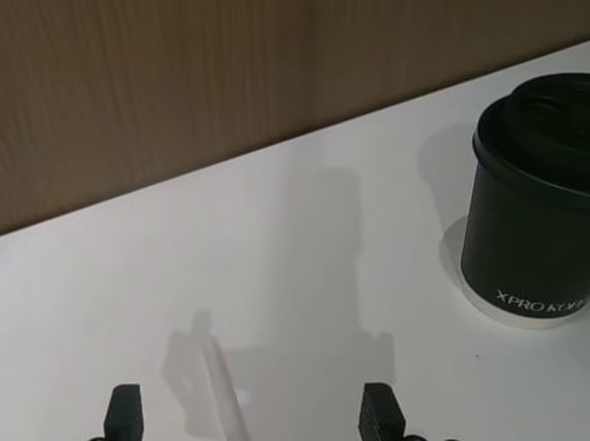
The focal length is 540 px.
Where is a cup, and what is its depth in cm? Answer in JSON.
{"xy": [572, 180], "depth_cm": 21.5}
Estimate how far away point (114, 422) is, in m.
0.159
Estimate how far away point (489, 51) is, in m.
0.466
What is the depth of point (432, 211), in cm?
36.1
